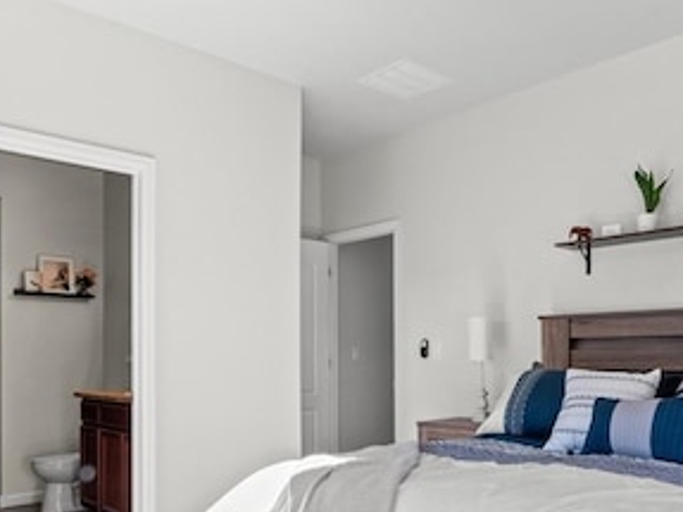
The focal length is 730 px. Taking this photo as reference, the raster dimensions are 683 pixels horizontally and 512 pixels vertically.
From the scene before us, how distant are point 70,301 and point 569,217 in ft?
12.8

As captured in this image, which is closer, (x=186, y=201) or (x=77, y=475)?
(x=186, y=201)

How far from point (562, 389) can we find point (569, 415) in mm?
354

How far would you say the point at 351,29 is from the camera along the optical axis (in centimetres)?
377

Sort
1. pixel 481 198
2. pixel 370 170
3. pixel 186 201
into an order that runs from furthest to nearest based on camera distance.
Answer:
pixel 370 170, pixel 481 198, pixel 186 201

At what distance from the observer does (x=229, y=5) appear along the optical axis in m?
3.59

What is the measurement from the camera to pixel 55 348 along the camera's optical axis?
18.9 ft

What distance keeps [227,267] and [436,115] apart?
1865mm

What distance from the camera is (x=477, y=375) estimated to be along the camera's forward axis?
15.0ft

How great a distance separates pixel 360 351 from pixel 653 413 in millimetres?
3706

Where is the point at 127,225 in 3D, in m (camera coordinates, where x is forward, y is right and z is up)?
(5.95, -1.67, 0.21)

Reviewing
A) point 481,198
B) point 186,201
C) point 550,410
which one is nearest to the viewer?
point 550,410

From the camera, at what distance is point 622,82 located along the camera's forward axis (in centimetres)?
402

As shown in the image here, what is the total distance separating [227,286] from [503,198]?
1.80 metres

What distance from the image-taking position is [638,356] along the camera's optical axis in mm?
3668

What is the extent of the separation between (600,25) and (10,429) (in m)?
4.75

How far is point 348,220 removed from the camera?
18.7ft

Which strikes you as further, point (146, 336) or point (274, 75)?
point (274, 75)

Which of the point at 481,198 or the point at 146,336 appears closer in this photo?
the point at 146,336

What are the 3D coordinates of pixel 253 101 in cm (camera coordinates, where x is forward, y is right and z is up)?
(429, -48, 84)

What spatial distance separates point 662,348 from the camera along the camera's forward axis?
3.57m

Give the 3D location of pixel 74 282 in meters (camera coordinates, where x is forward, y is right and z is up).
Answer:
(5.94, -2.09, -0.24)

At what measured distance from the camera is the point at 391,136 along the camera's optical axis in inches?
213
